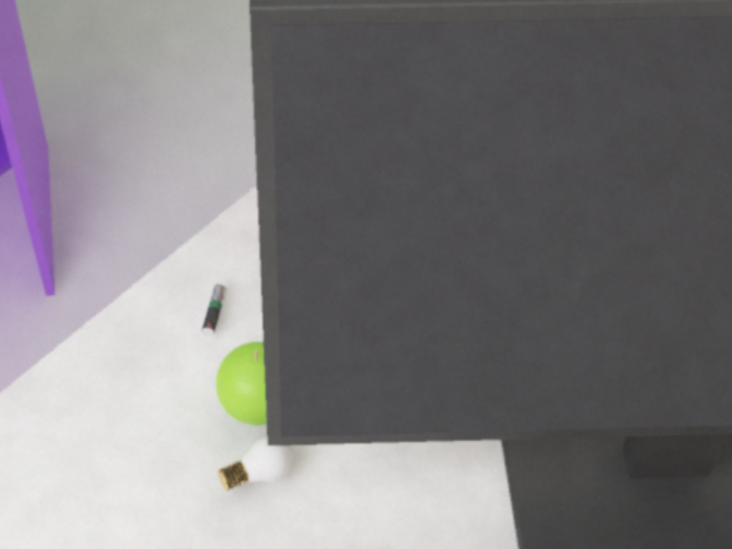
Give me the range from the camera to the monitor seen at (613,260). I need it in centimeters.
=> Estimated at 63.6 centimetres.
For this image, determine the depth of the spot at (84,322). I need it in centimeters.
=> Roughly 177.6 centimetres from the viewpoint.
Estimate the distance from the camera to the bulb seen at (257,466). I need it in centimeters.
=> The depth is 80.8 centimetres.
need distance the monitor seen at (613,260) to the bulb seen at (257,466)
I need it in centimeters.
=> I'd say 29.9 centimetres.
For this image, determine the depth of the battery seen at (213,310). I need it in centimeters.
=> 91.1 centimetres.
